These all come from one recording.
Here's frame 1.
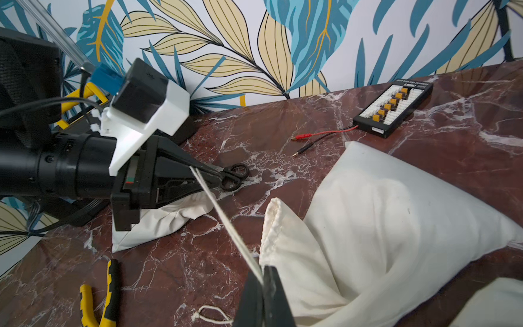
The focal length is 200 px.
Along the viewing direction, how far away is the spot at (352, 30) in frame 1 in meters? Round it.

approximately 0.42 m

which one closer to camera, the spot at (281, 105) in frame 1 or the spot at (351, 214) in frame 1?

the spot at (351, 214) in frame 1

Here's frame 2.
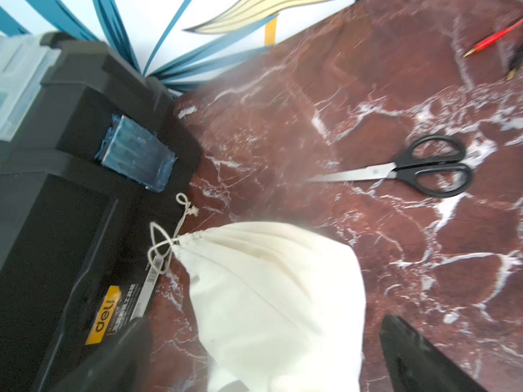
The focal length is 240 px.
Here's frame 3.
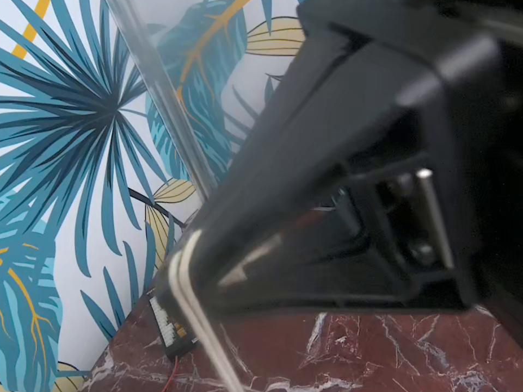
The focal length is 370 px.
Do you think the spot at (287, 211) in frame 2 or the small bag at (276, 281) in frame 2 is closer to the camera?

the small bag at (276, 281) in frame 2

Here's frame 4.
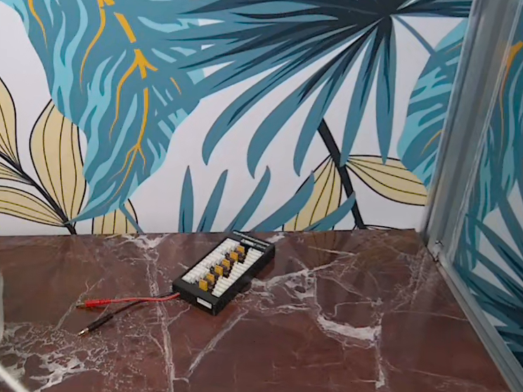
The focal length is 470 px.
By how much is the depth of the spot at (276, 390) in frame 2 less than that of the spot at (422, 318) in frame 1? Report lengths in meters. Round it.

0.04 m

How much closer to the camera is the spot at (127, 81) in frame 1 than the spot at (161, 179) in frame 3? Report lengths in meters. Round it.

0.60 m

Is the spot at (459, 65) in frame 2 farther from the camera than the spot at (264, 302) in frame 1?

yep

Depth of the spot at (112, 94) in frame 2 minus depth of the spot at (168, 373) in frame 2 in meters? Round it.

approximately -0.07 m

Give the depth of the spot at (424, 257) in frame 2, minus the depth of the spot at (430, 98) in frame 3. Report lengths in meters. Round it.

0.18 m

